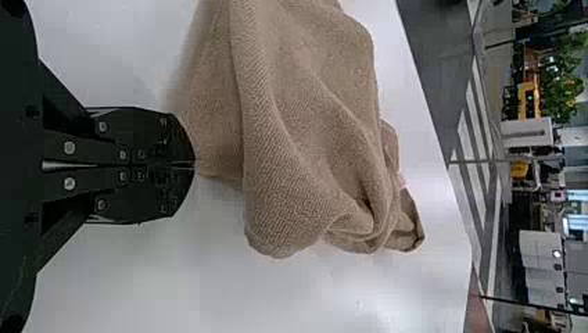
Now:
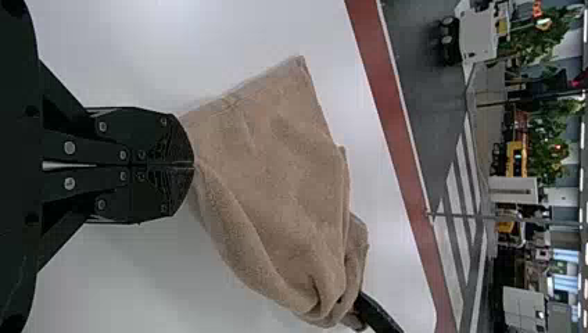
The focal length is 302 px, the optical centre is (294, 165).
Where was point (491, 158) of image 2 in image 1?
[502, 103]
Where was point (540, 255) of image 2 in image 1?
[555, 197]
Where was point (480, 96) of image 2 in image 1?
[488, 36]
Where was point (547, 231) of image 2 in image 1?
[561, 172]
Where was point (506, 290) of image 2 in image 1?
[523, 234]
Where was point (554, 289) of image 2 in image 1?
[569, 229]
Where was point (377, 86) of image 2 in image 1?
hidden
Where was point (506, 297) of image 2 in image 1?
[523, 240]
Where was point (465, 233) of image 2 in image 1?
[479, 183]
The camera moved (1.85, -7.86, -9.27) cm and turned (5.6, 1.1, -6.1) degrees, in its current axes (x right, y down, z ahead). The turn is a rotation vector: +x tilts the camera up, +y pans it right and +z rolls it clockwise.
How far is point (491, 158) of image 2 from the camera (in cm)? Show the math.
Match in image 1: (502, 103)
Lens distortion: small
Without the rotation = (502, 103) rotated by (-5.6, -1.1, 6.1) degrees = (495, 155)
Disparity in x = 495 - 491 = 4 px, too small to triangulate
Estimated depth ≈ 777.3 cm
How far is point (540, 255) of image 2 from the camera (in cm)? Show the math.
Match in image 1: (555, 197)
Lens distortion: small
Without the rotation = (555, 197) rotated by (-5.6, -1.1, 6.1) degrees = (544, 254)
Disparity in x = 544 - 540 = 4 px, too small to triangulate
Estimated depth ≈ 739.2 cm
